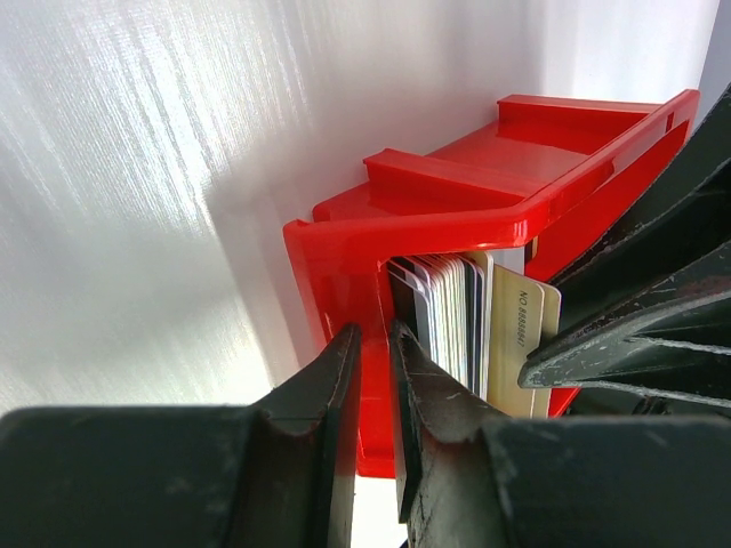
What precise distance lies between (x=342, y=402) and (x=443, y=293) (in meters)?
0.062

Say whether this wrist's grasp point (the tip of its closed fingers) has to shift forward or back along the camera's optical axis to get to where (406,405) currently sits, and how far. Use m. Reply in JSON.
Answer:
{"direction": "back", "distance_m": 0.066}

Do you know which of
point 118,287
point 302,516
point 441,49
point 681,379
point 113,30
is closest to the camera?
point 302,516

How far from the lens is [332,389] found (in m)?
0.088

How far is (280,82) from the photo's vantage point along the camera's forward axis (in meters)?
0.139

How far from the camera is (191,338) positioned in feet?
0.483

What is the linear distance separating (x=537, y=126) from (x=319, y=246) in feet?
0.446

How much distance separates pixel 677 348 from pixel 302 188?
0.449 feet

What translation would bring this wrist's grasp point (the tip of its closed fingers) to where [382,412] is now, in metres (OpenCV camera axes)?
(0.003, 0.028, 0.004)

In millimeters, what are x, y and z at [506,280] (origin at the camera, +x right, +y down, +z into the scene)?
(43, 2, 141)

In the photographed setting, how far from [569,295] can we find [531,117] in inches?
3.97

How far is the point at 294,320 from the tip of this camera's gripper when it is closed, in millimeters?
41

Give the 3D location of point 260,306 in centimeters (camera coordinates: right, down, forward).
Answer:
(-4.0, 1.2, 16.3)

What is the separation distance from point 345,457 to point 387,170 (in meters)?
0.107

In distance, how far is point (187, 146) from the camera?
0.415ft

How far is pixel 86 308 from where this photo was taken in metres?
0.122

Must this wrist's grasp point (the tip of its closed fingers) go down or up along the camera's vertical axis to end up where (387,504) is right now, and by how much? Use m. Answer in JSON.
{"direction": "down", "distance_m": 0.127}

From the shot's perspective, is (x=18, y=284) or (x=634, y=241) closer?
(x=18, y=284)

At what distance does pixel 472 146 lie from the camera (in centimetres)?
19.2

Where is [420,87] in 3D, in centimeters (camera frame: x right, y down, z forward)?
(2.0, -7.7, 18.2)

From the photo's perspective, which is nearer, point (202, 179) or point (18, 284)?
point (18, 284)

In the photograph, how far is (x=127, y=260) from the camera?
0.411 ft

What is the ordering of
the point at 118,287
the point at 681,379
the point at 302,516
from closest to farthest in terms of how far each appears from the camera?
the point at 302,516, the point at 118,287, the point at 681,379

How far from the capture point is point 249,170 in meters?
0.142

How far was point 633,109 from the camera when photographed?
0.600ft

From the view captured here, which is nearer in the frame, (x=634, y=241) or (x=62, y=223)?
(x=62, y=223)
